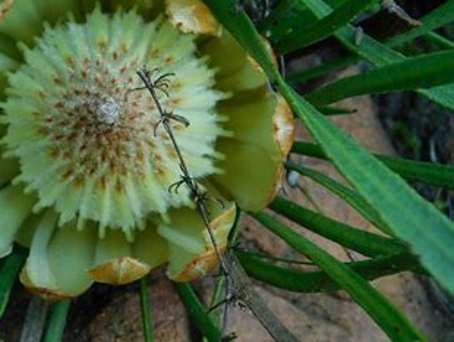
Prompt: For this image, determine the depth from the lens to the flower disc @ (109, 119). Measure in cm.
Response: 34.3

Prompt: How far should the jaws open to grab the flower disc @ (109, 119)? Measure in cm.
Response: 5.0

